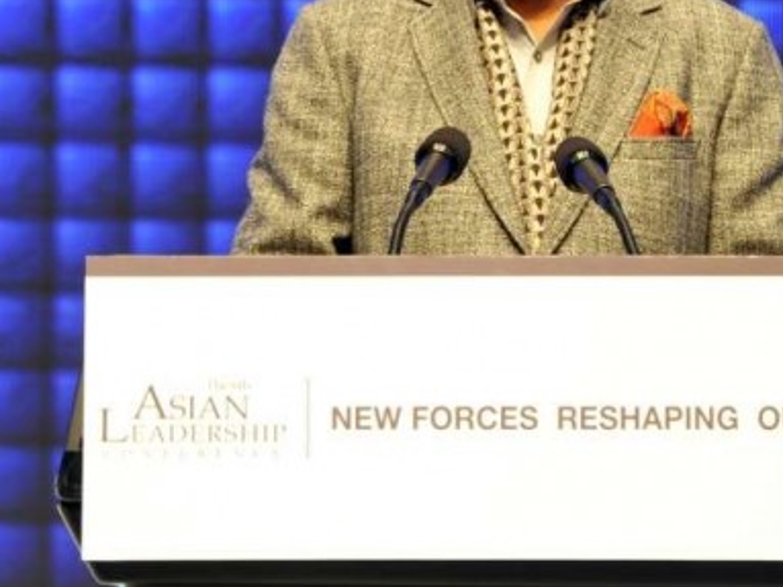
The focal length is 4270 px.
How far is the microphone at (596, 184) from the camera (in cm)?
432.4
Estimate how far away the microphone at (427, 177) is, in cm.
428.9
